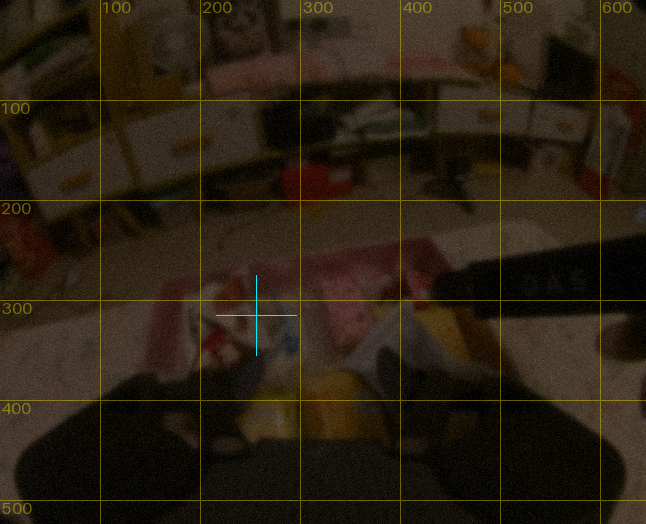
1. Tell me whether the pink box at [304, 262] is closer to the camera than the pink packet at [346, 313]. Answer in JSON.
{"result": false}
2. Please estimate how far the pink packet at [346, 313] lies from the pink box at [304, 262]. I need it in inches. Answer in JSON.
{"result_in": 2.5}
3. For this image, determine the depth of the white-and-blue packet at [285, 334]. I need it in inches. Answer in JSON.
{"result_in": 8.0}
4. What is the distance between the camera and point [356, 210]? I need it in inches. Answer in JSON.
{"result_in": 38.0}
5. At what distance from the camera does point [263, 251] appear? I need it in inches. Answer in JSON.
{"result_in": 33.7}
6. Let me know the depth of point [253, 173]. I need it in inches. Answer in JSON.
{"result_in": 35.8}
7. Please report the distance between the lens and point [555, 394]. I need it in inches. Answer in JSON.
{"result_in": 7.5}
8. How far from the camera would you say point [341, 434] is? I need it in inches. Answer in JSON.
{"result_in": 5.6}
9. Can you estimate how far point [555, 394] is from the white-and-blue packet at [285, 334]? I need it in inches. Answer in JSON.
{"result_in": 9.1}
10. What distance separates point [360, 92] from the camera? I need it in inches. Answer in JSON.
{"result_in": 34.7}
